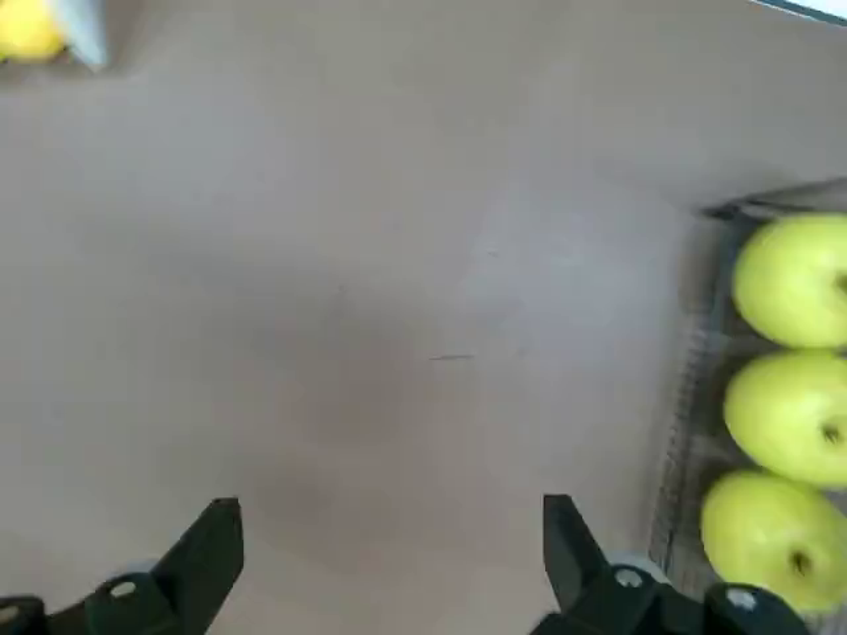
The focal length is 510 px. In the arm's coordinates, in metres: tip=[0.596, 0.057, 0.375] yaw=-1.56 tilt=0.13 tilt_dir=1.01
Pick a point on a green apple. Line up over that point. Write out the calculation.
Green apple: pixel (789, 283)
Spot straight below the gripper: (458, 358)
Offset right in the image ≈ 0.258 m
Offset up in the image ≈ 0.070 m
Image right, in the arm's axes = (cos(yaw), sin(yaw)) = (cos(-1.56), sin(-1.56)) = (0.011, -1.000)
Image up, in the arm's axes = (-sin(yaw), cos(yaw)) = (1.000, 0.011)
Move = offset right × image right + offset up × image up = 0.258 × (0.011, -1.000) + 0.070 × (1.000, 0.011) = (0.073, -0.257) m
Target = tip + move = (0.596, 0.057) + (0.073, -0.257) = (0.669, -0.200) m
Distance to move = √(0.073² + (-0.257)²) = 0.267 m
Lined up already (within 0.02 m)? 0.267 ≥ 0.02, so no
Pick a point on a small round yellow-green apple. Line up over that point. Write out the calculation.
Small round yellow-green apple: pixel (786, 397)
Spot straight below the gripper: (458, 358)
Offset right in the image ≈ 0.260 m
Offset up in the image ≈ -0.018 m
Image right, in the arm's axes = (cos(yaw), sin(yaw)) = (cos(-1.56), sin(-1.56)) = (0.011, -1.000)
Image up, in the arm's axes = (-sin(yaw), cos(yaw)) = (1.000, 0.011)
Move = offset right × image right + offset up × image up = 0.260 × (0.011, -1.000) + (-0.018) × (1.000, 0.011) = (-0.015, -0.260) m
Target = tip + move = (0.596, 0.057) + (-0.015, -0.260) = (0.581, -0.203) m
Distance to move = √((-0.015)² + (-0.260)²) = 0.260 m
Lined up already (within 0.02 m)? 0.260 ≥ 0.02, so no
